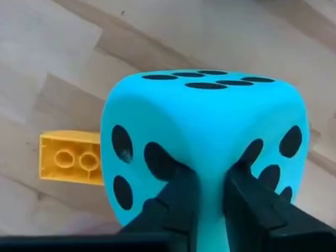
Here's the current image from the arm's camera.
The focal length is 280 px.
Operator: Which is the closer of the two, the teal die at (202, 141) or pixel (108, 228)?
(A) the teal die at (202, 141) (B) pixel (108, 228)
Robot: (A) the teal die at (202, 141)
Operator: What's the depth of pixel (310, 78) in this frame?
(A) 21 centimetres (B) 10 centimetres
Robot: (A) 21 centimetres
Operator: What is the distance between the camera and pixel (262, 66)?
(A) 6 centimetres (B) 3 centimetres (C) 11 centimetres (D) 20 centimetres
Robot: (D) 20 centimetres
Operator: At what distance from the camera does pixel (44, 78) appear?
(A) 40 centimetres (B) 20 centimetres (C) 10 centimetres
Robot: (B) 20 centimetres
